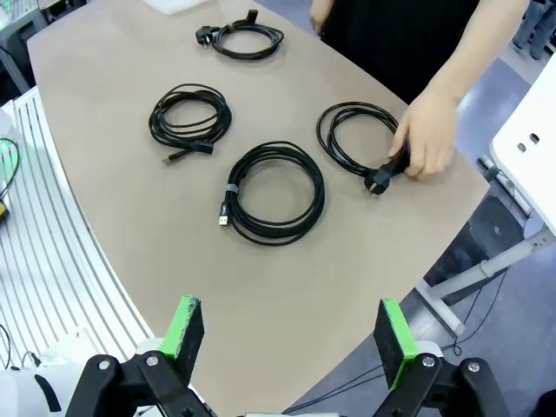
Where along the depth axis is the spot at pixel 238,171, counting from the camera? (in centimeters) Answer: Its depth is about 45.7 centimeters.
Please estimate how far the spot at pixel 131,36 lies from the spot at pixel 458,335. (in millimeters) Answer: Looks like 1682 millimeters.
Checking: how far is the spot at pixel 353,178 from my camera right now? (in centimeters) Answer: It's 48.8 centimeters away.
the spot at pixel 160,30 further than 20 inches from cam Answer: yes
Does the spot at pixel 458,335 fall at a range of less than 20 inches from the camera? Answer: no
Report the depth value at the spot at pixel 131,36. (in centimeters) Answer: That's 63.3 centimeters.
